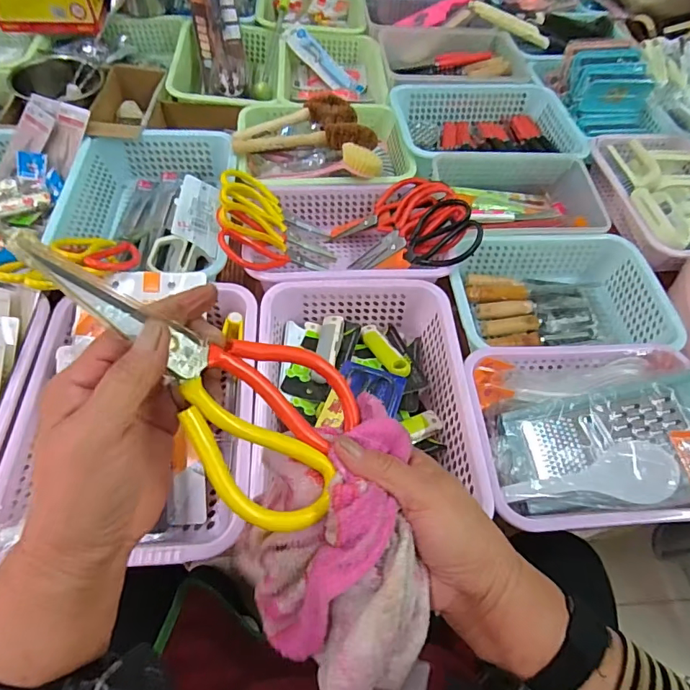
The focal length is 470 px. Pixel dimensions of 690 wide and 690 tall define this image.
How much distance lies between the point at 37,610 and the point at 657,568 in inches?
44.61

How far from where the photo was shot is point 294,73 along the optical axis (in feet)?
3.480

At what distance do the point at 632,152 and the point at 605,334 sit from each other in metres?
0.395

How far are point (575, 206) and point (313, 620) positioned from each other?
81.9 centimetres

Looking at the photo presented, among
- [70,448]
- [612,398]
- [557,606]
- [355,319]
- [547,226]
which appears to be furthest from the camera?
[547,226]

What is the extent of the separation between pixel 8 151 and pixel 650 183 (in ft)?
3.573

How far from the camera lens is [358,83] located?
41.70 inches

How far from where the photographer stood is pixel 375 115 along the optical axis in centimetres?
90.4

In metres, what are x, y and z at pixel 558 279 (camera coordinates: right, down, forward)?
(0.348, -0.106, 0.765)

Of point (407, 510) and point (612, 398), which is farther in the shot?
point (612, 398)

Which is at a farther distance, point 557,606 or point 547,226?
point 547,226

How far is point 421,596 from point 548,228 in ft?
2.202

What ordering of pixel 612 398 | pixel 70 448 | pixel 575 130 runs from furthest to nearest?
pixel 575 130, pixel 612 398, pixel 70 448

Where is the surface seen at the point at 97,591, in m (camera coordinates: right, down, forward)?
(-0.120, 0.120, 0.227)

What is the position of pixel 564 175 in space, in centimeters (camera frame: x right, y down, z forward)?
(39.1, -30.2, 83.7)

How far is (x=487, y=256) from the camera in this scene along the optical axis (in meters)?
0.732

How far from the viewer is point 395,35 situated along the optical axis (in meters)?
1.108

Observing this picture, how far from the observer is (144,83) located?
94.4cm

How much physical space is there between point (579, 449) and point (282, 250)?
1.521 ft

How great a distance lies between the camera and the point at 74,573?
8.53 inches

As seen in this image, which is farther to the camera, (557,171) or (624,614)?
(624,614)

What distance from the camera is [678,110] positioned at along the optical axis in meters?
0.957

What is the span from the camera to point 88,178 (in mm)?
755
